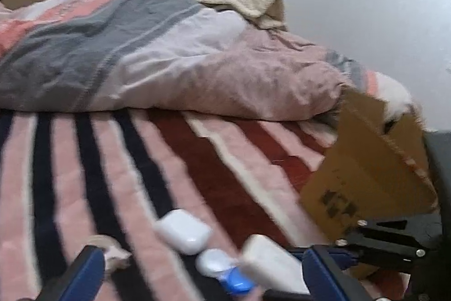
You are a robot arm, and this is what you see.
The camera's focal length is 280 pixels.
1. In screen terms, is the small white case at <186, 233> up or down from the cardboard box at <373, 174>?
Down
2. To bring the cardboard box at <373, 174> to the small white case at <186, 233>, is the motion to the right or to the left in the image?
Left
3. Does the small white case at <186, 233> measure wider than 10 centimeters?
No
